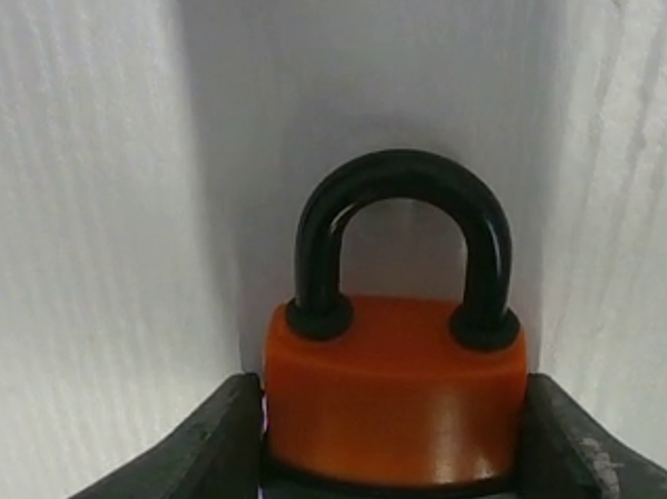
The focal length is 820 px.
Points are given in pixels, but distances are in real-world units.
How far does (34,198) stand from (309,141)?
0.045m

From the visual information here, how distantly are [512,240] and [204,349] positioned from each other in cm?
5.9

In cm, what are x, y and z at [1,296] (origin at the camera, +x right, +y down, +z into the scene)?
(-5.7, 0.8, 14.5)

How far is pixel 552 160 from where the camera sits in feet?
0.384

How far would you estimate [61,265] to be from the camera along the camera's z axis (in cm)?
13.9

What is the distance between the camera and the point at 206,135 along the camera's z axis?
0.120m

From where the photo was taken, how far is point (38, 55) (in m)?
0.115

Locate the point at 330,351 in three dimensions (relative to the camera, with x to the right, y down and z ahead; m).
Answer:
(0.000, 0.015, 0.122)

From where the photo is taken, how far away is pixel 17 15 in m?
0.112

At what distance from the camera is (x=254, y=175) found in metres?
0.124

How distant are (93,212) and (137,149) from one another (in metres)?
0.015

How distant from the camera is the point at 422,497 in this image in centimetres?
12.2

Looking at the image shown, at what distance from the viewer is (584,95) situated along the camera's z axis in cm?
11.0

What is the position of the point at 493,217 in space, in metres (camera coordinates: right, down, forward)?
(0.023, -0.005, 0.114)

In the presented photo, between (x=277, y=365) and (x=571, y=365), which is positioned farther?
(x=571, y=365)

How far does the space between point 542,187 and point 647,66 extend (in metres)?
0.023

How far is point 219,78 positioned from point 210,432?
4.8 centimetres

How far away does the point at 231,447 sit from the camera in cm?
11.4

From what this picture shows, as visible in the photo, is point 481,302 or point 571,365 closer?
point 481,302

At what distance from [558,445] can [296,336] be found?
0.042m

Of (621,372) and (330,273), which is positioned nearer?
(330,273)
